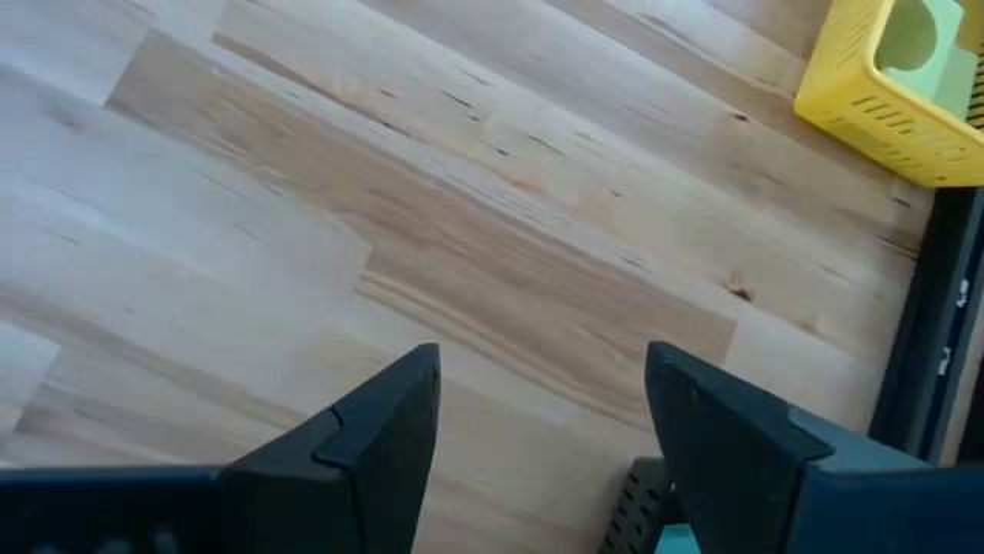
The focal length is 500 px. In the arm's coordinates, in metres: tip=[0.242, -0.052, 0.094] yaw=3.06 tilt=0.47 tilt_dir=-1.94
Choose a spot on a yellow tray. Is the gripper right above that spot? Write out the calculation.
Yellow tray: at (852, 100)
Going straight down, the gripper lands at: (488, 343)
Offset right in the image ≈ 0.162 m
Offset up in the image ≈ 0.109 m
Image right, in the arm's axes = (cos(yaw), sin(yaw)) = (cos(3.06), sin(3.06)) = (-0.997, 0.082)
Image up, in the arm's axes = (-sin(yaw), cos(yaw)) = (-0.082, -0.997)
Move = offset right × image right + offset up × image up = 0.162 × (-0.997, 0.082) + 0.109 × (-0.082, -0.997) = (-0.170, -0.095) m
Target = tip + move = (0.242, -0.052) + (-0.170, -0.095) = (0.072, -0.147) m
Length of the move = √((-0.170)² + (-0.095)²) = 0.195 m
Lined up (within 0.02 m)? 0.195 ≥ 0.02, so no
